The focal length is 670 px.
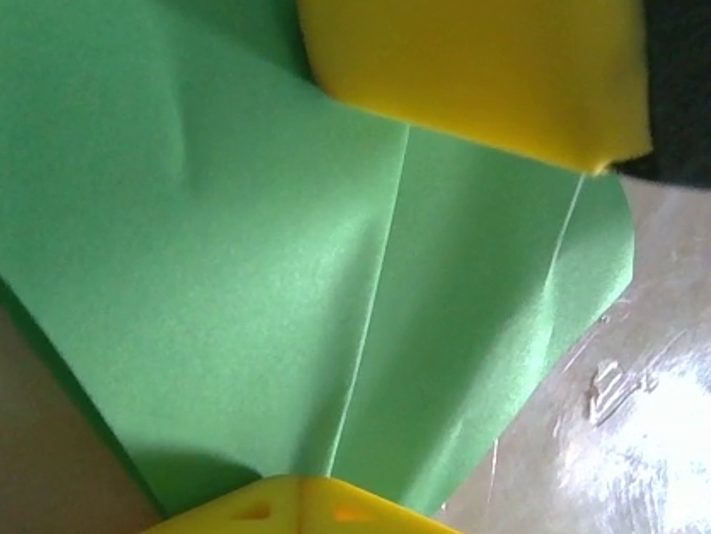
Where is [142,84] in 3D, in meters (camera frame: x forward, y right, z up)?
(0.071, -0.023, 0.020)

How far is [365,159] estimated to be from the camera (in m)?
0.091

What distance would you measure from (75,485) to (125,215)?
32mm

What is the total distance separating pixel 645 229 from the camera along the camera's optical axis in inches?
5.66

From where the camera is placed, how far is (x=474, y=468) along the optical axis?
0.120m

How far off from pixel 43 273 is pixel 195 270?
0.057ft

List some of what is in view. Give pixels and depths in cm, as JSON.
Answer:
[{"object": "sheet", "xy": [186, 246], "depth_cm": 7.7}]

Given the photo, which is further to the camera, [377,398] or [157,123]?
[377,398]

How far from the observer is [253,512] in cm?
8.0

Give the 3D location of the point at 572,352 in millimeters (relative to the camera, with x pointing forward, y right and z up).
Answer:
(134, 42, -16)

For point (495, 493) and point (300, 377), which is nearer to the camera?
point (300, 377)

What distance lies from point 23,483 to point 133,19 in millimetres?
52

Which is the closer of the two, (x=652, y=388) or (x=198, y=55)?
(x=198, y=55)

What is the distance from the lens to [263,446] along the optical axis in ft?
0.289

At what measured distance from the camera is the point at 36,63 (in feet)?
0.209

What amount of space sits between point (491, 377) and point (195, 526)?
0.059 meters

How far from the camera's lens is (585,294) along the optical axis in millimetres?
131

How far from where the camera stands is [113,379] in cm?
7.4
